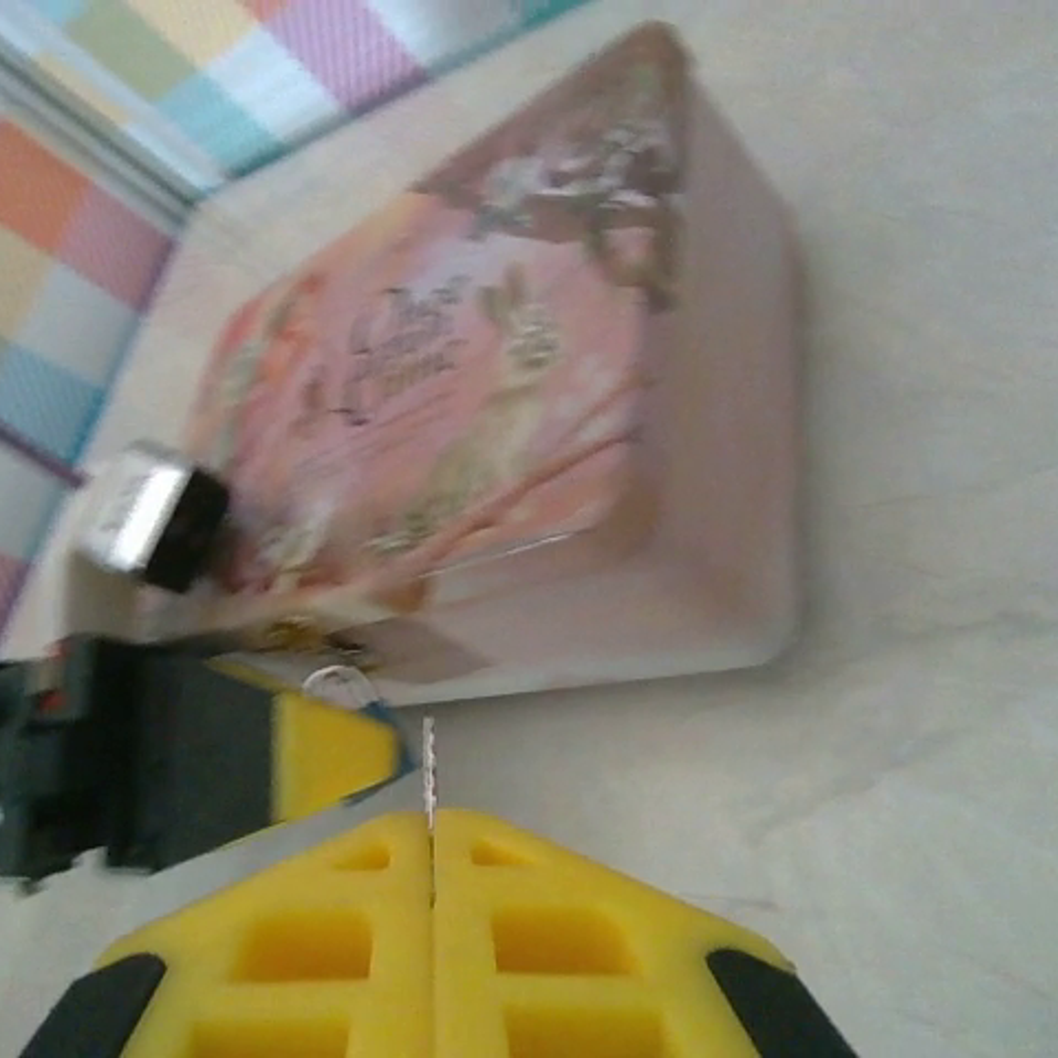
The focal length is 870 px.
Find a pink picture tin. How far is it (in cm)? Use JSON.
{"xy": [499, 428], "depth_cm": 21.9}
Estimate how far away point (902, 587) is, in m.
0.24
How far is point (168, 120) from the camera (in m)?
0.76
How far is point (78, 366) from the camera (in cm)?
80.5
